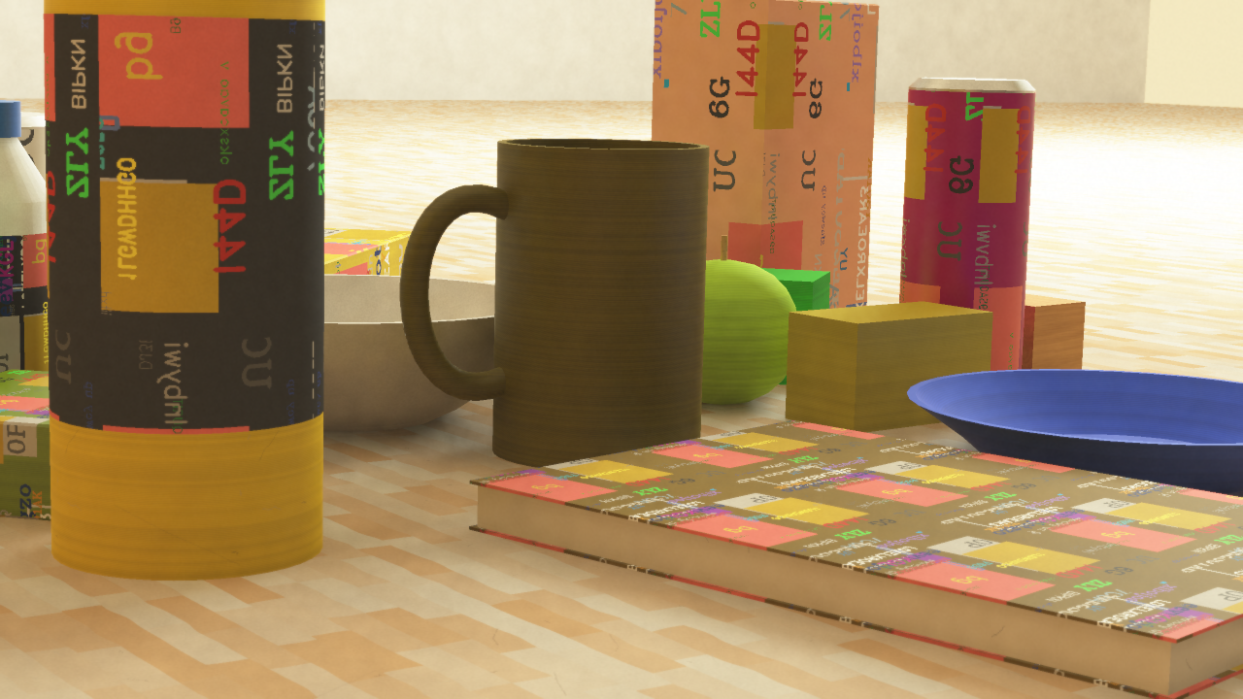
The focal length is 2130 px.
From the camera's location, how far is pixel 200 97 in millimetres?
557

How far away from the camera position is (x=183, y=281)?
562mm

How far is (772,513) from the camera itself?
60.5 centimetres

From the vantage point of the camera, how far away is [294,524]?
59.1 centimetres

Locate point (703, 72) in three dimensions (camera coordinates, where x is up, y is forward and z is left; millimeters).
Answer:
(127, 981, -38)

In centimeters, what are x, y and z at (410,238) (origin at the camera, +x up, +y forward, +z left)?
(3.8, 72.8, 7.2)

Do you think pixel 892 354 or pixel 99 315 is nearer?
pixel 99 315

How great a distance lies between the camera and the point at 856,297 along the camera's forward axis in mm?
1049

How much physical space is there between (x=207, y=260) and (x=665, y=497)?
0.496ft

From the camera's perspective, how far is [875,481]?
2.143ft

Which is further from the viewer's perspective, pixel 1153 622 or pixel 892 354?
pixel 892 354

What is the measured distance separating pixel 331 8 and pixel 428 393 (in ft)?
13.236

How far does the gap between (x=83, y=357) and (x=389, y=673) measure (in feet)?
0.454

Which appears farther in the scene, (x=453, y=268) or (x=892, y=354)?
(x=453, y=268)

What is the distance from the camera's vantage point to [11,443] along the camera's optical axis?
63.8 centimetres

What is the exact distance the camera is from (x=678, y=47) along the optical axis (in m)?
0.988

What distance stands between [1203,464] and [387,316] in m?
0.350
